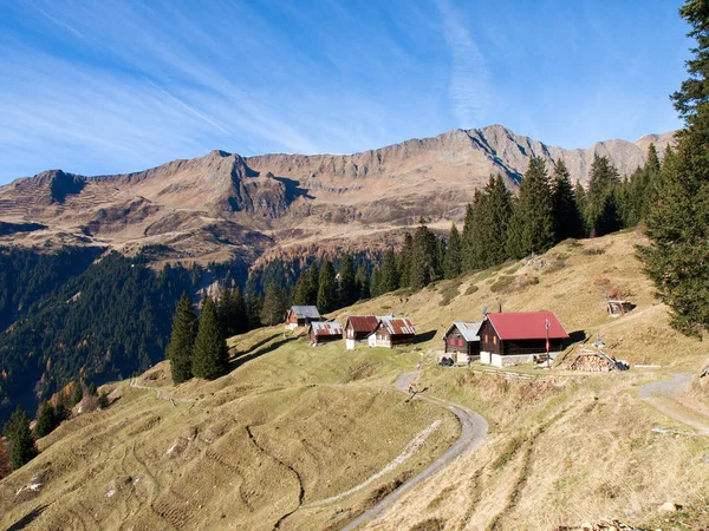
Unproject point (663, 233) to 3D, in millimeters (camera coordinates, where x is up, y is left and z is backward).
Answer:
(2576, -24498, -36438)

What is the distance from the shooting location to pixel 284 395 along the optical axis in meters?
55.8

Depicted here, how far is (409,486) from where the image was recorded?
28.3 metres

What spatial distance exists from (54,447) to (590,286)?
80.8 metres

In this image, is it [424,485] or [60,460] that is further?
[60,460]

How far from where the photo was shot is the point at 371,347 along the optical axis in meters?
79.4

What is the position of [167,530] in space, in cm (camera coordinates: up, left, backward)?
(-2125, 1500, -3681)

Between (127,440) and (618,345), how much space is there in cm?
5842

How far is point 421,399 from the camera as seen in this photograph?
148 ft

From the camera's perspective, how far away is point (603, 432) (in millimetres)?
23188

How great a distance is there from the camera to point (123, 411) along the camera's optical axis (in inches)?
3066

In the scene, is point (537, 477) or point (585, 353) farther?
point (585, 353)

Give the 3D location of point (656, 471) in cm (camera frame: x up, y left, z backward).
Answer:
(-804, -1177, -1792)

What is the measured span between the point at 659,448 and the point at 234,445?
3736cm

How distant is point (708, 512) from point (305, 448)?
32.7m

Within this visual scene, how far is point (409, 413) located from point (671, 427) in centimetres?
2446

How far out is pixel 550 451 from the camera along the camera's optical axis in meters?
23.4

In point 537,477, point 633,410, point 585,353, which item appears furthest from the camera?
point 585,353

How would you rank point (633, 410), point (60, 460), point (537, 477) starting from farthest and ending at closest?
1. point (60, 460)
2. point (633, 410)
3. point (537, 477)

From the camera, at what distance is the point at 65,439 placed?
225 ft

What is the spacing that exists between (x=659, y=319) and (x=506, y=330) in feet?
50.4

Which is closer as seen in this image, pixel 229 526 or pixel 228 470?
pixel 229 526

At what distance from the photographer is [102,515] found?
42469 millimetres
